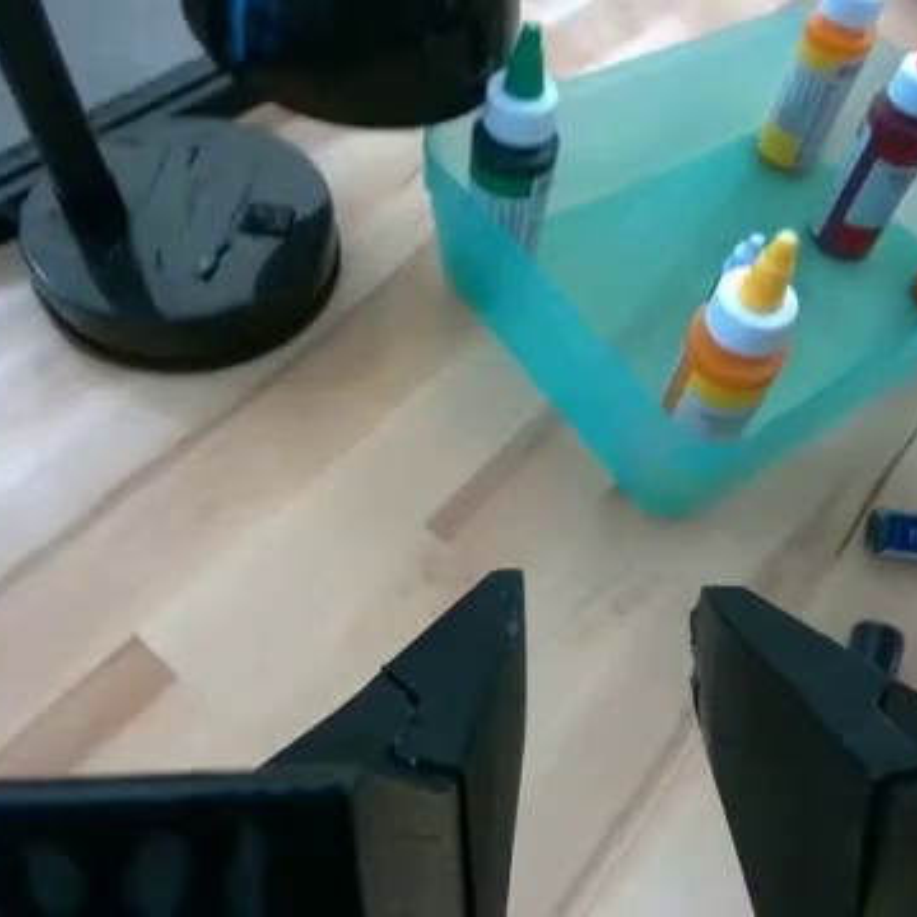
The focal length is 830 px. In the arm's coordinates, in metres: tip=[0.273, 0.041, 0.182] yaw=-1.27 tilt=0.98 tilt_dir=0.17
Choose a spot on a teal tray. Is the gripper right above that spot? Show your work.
Teal tray: at (666, 187)
Spot straight below the gripper: (469, 861)
Error right in the image: about 0.082 m
Error up in the image: about 0.320 m
Image right, in the arm's axes = (cos(yaw), sin(yaw)) = (cos(-1.27), sin(-1.27)) = (0.296, -0.955)
Image up, in the arm's axes = (-sin(yaw), cos(yaw)) = (0.955, 0.296)
Move = error right * image right + error up * image up = 0.082 * (0.296, -0.955) + 0.320 * (0.955, 0.296) = (0.330, 0.016) m
New position = tip + move = (0.273, 0.041) + (0.330, 0.016) = (0.603, 0.057) m
Distance to move = sqrt(0.330^2 + 0.016^2) = 0.330 m
Lined up (within 0.02 m)? 0.330 >= 0.02, so no
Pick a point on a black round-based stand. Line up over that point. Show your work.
Black round-based stand: at (177, 238)
Spot straight below the gripper: (469, 861)
Error right in the image: about -0.135 m
Error up in the image: about 0.222 m
Image right, in the arm's axes = (cos(yaw), sin(yaw)) = (cos(-1.27), sin(-1.27)) = (0.296, -0.955)
Image up, in the arm's axes = (-sin(yaw), cos(yaw)) = (0.955, 0.296)
Move = error right * image right + error up * image up = -0.135 * (0.296, -0.955) + 0.222 * (0.955, 0.296) = (0.172, 0.195) m
New position = tip + move = (0.273, 0.041) + (0.172, 0.195) = (0.445, 0.236) m
Distance to move = sqrt(0.172^2 + 0.195^2) = 0.260 m
Lined up before moving (within 0.02 m)? 0.260 >= 0.02, so no
